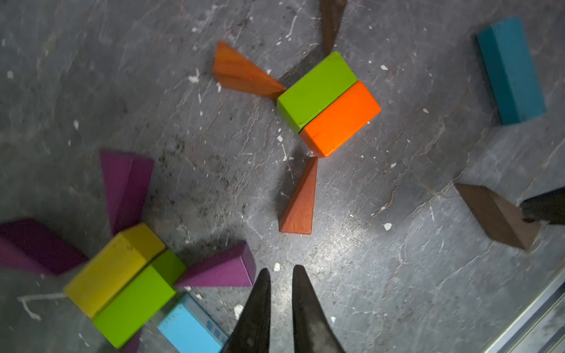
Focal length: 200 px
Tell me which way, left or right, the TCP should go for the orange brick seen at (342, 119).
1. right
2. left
1. right
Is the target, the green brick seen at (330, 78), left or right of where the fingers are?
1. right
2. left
1. right
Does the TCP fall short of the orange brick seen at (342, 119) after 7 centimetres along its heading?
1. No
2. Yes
2. Yes
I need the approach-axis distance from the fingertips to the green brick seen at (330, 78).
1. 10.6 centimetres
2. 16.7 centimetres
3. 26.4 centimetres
1. 10.6 centimetres
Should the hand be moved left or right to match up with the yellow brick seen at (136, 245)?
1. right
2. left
2. left
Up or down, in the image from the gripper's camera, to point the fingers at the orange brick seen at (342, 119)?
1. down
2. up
2. up
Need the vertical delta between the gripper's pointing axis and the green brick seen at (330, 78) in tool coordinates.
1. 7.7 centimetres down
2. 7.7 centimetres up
2. 7.7 centimetres up
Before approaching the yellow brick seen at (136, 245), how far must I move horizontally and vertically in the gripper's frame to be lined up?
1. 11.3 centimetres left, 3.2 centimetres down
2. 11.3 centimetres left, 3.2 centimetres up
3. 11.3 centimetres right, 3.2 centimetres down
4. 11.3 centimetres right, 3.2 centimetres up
1. 11.3 centimetres left, 3.2 centimetres down
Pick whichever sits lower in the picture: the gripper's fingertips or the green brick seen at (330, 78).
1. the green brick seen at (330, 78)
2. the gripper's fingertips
2. the gripper's fingertips
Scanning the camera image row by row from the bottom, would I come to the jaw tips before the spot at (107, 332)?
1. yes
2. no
2. no
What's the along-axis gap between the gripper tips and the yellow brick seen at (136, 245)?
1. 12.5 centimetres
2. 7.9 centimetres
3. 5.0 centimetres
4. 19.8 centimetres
3. 5.0 centimetres
